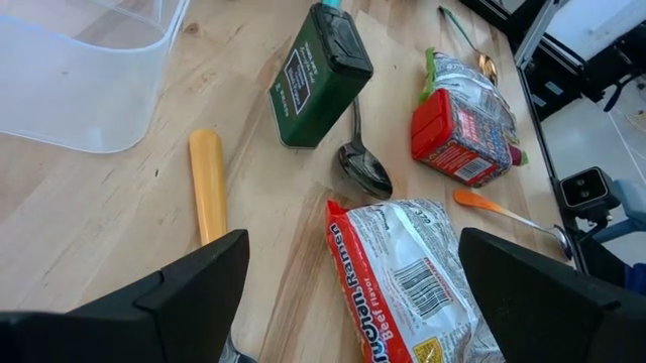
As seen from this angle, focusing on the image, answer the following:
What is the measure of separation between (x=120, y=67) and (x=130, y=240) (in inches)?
3.51

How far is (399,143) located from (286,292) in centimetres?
18.5

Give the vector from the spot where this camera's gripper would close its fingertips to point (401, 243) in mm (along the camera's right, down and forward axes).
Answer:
(36, 17, 90)

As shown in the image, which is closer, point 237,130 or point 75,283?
point 75,283

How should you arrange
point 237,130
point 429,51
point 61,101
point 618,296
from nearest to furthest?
point 618,296, point 61,101, point 237,130, point 429,51

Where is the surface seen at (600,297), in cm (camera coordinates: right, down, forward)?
(5.2, 2.2, 6.2)

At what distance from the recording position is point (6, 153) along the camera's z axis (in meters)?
0.162

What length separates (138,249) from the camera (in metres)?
0.169

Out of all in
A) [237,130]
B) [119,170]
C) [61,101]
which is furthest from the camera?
[237,130]

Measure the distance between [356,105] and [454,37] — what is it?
1.061ft

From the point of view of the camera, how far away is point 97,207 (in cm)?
16.9

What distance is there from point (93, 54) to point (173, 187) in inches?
3.51

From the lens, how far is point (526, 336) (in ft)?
0.253

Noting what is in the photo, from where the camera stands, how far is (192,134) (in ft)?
0.682

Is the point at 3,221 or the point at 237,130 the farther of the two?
the point at 237,130

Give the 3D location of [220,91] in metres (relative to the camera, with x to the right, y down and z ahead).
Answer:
(-0.079, -0.070, 0.245)

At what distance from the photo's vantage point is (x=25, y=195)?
157mm

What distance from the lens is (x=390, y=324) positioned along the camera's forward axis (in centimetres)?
17.7

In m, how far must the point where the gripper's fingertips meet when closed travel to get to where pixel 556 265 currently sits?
0.055

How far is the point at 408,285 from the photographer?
185 mm

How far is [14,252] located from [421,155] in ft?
0.937

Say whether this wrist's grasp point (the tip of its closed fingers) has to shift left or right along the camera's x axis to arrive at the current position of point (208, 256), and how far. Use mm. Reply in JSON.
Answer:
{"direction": "left", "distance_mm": 40}

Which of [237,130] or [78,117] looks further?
[237,130]

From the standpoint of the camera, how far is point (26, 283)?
0.142 metres

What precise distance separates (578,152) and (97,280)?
11.717 ft

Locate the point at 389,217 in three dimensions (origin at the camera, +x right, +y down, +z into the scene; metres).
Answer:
(0.041, 0.021, 0.210)

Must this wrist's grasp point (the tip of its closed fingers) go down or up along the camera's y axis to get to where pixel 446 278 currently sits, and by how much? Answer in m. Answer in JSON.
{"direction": "down", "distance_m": 0.035}
